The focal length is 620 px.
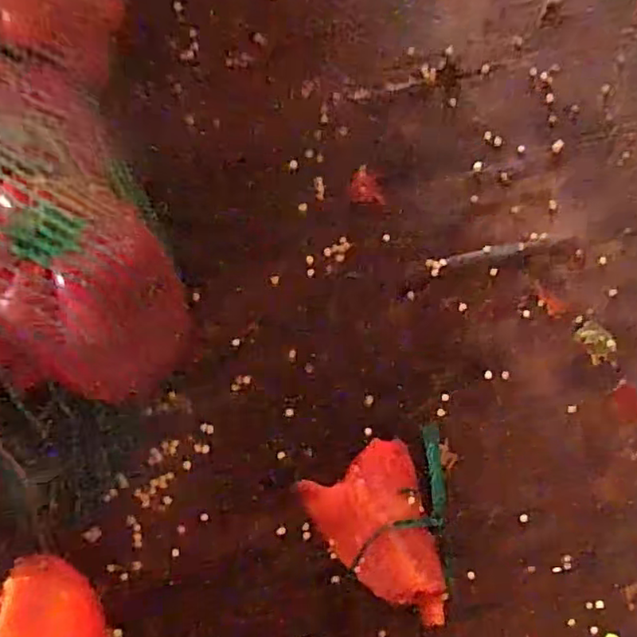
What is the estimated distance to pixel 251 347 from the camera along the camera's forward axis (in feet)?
1.27

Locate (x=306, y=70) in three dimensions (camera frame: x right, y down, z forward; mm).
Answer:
(-4, -155, 418)

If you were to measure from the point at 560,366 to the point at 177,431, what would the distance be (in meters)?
0.24

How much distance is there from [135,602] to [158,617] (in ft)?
0.05

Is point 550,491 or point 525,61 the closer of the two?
point 550,491

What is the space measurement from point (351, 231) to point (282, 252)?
0.149ft

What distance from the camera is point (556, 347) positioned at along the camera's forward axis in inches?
15.04

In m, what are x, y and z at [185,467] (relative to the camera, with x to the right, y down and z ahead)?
(-0.077, 0.090, 0.375)

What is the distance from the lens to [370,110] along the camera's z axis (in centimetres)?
41.4

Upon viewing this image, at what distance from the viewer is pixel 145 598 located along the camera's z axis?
36.3 cm

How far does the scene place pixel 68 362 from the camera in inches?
14.19

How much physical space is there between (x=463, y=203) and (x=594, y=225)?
90 millimetres

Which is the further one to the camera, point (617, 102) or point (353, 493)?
point (617, 102)

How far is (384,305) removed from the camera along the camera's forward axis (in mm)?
390

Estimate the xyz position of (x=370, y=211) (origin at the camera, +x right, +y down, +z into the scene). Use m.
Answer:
(0.035, -0.066, 0.401)

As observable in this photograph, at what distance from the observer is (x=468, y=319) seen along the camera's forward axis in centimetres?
38.9

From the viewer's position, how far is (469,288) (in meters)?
0.39

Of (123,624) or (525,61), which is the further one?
(525,61)

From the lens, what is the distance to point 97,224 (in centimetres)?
36.7

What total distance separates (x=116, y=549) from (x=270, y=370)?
0.435 feet

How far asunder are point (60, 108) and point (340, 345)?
7.63 inches
